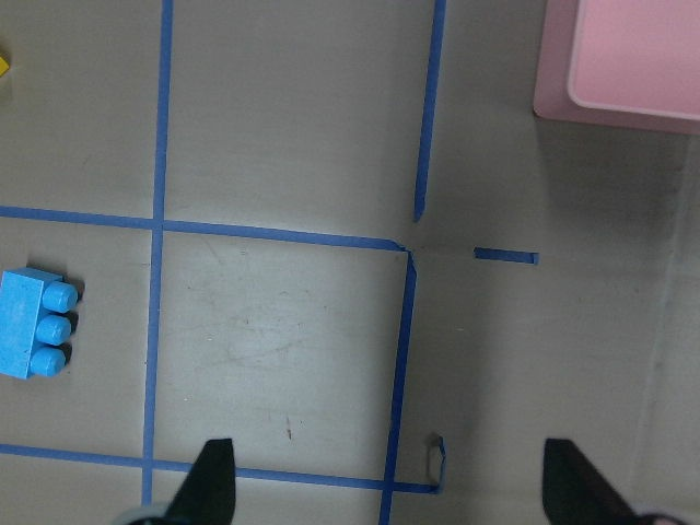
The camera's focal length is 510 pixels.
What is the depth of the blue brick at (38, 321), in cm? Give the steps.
True size ~ 9.4 cm
Edges: (38, 270), (38, 373)
Apparent size = 373 - 270 = 103 px
Distance = focal length * true size / apparent size = 510 * 9.4 / 103 = 46.5 cm
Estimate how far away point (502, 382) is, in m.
0.487
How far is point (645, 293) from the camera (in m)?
0.475
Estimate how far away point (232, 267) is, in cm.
47.6
